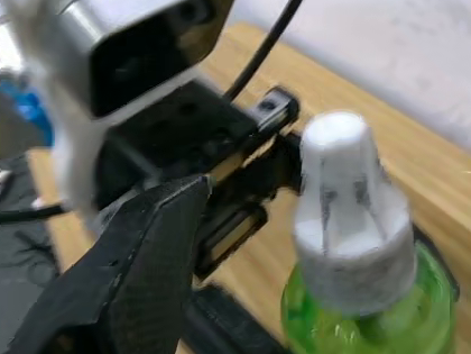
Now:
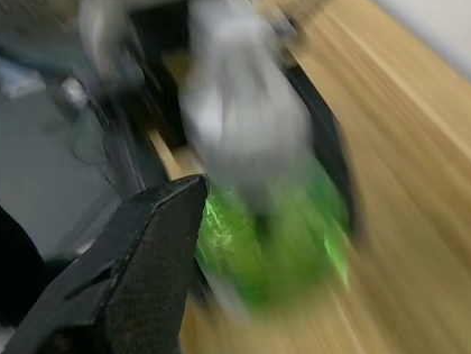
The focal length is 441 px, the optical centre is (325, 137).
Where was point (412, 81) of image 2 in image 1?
hidden
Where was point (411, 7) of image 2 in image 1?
[326, 46]
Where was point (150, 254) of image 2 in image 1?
on the gripper
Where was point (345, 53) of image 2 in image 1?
hidden
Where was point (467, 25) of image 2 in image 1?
[385, 55]
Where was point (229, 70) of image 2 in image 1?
moved
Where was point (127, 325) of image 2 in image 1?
on the gripper
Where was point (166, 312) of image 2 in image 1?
on the gripper
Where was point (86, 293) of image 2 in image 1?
on the gripper
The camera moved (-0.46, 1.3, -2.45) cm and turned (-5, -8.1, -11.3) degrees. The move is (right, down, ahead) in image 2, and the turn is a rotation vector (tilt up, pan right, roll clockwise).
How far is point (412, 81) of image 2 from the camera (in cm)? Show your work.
In image 1: hidden, so can't triangulate
Depth ≈ 44.5 cm
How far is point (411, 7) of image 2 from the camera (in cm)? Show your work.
In image 1: (326, 46)
Lens distortion: small
With the camera's turn undone = (326, 46) rotated by (5, 8.1, 11.3) degrees = (412, 12)
Parallax in y = 12 − 7 = 5 px, too small to triangulate
Depth ≈ 52.2 cm
